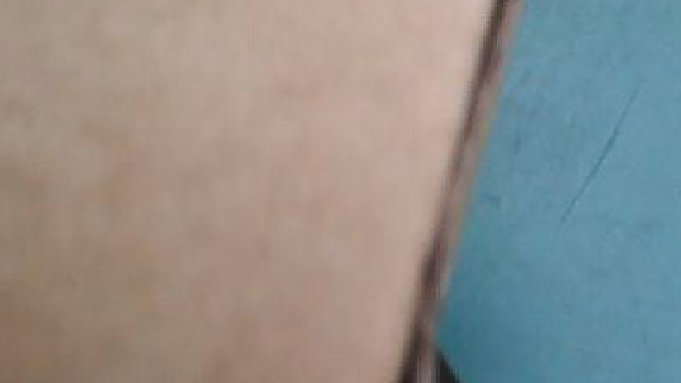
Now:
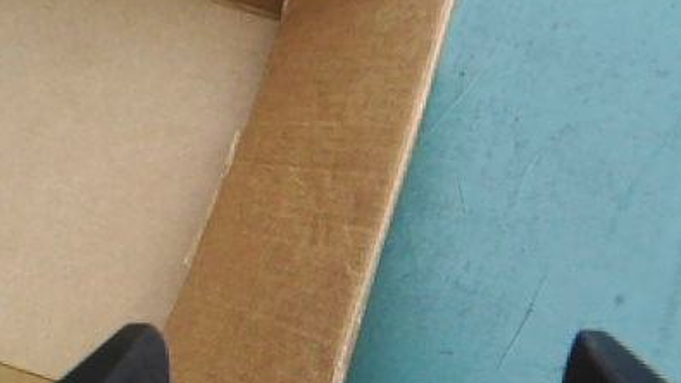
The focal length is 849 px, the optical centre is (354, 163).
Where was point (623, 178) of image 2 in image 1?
out of view
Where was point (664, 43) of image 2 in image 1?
out of view
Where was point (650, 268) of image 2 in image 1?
out of view
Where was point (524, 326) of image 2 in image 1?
[604, 164]
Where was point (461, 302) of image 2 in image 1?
[512, 129]
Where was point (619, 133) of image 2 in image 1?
out of view
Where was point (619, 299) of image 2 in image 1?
out of view
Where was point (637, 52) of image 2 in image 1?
out of view
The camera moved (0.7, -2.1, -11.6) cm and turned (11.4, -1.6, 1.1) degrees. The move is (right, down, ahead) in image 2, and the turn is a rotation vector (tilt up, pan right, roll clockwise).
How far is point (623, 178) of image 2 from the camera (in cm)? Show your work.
In image 1: out of view, so can't triangulate
Estimated depth ≈ 36.5 cm
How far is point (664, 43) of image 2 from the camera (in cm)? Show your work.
In image 1: out of view, so can't triangulate
Estimated depth ≈ 38.1 cm
